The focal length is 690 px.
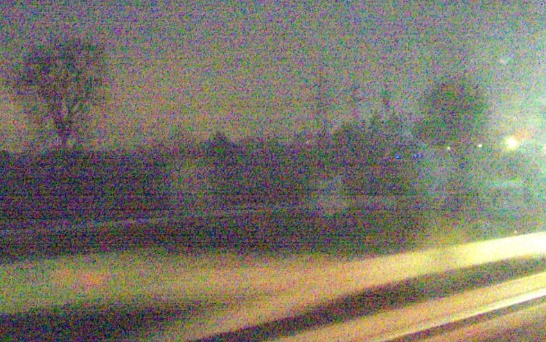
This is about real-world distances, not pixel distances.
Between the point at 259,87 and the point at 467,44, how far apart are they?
0.79m

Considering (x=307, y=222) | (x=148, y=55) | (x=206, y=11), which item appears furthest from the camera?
(x=307, y=222)

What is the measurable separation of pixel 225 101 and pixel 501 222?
11.2 meters

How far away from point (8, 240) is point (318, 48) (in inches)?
253

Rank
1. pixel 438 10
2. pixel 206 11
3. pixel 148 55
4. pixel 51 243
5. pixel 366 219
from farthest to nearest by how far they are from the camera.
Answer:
pixel 366 219 → pixel 51 243 → pixel 438 10 → pixel 206 11 → pixel 148 55

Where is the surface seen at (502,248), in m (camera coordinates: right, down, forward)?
(3.67, 1.18, 11.25)

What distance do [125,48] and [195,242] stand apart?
7.10 metres

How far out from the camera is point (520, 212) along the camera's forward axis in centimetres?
1379

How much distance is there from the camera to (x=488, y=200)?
14.2 metres

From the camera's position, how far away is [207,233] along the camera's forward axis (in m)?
9.15

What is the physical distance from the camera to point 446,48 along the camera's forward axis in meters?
2.44

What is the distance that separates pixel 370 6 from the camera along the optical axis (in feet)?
8.26

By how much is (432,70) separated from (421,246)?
8120mm

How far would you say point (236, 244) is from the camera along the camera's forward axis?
29.7 feet

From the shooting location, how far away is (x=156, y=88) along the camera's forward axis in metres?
2.10

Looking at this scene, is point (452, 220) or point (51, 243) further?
point (452, 220)

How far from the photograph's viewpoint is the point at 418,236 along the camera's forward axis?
1106 centimetres

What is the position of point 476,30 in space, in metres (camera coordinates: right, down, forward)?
(0.74, -0.50, 2.52)

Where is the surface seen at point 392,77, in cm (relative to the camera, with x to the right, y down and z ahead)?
(41, -31, 236)

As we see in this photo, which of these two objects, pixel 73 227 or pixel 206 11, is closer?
pixel 206 11

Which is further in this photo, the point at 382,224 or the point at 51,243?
the point at 382,224

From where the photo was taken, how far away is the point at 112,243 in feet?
26.9

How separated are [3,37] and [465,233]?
11.0 m
